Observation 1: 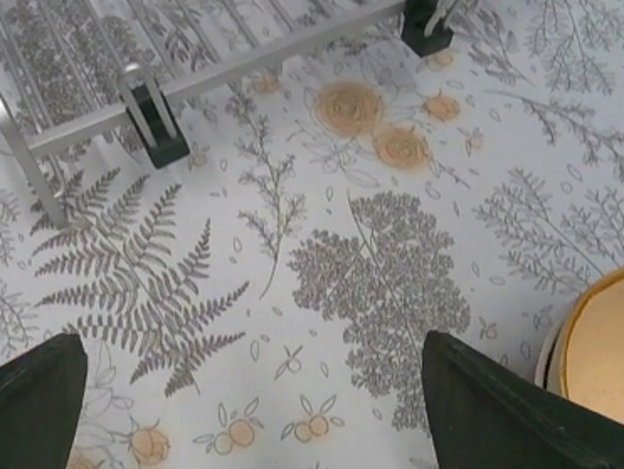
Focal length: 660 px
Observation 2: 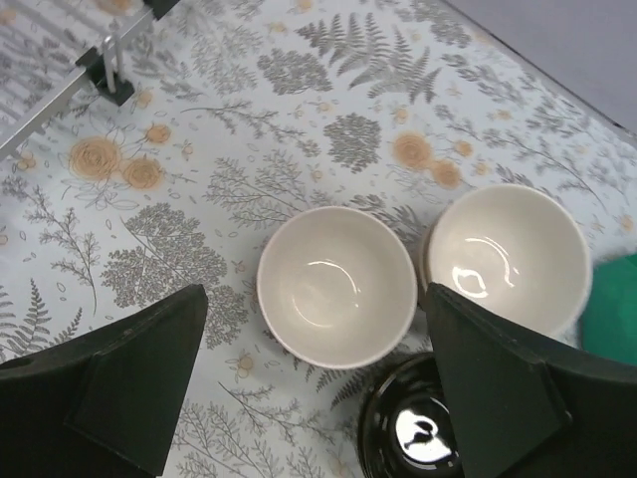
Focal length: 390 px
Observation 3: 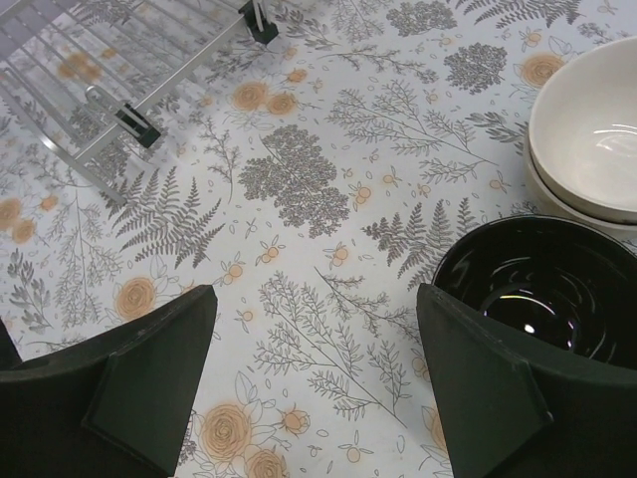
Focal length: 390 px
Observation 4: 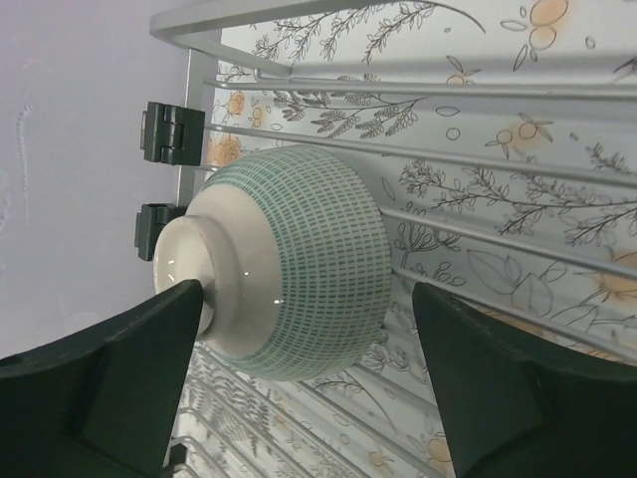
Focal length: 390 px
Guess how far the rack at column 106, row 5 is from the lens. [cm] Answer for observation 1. 43 cm
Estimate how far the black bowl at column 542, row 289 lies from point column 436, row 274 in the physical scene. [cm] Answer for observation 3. 8 cm
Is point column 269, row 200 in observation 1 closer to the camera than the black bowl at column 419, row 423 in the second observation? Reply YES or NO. NO
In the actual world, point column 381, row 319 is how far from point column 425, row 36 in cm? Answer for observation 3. 29 cm
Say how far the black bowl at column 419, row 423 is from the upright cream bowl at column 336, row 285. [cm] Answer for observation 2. 13 cm
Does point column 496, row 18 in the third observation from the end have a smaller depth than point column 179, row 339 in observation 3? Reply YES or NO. NO
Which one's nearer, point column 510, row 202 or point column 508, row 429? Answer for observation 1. point column 508, row 429
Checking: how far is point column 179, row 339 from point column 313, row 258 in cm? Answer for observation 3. 22 cm
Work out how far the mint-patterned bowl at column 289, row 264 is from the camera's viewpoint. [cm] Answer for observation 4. 13 cm
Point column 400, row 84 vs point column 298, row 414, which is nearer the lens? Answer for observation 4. point column 400, row 84
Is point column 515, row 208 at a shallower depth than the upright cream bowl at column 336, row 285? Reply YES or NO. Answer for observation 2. YES
